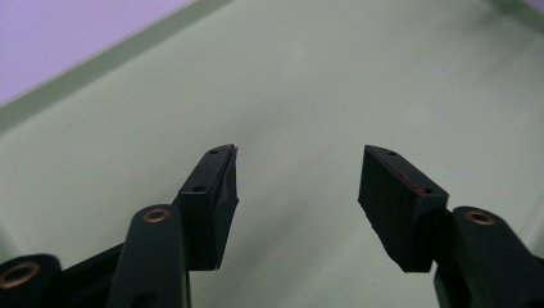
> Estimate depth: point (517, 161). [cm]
Somewhere near 23.4 centimetres.
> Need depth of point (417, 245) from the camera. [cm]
Maybe 7.8 centimetres.
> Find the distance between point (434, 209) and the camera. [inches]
The camera is 3.0 inches from point (434, 209).
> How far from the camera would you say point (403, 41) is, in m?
About 0.276 metres from the camera.
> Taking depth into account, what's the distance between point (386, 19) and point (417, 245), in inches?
Around 10.7 inches, point to point.
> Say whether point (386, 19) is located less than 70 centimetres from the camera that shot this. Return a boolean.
true
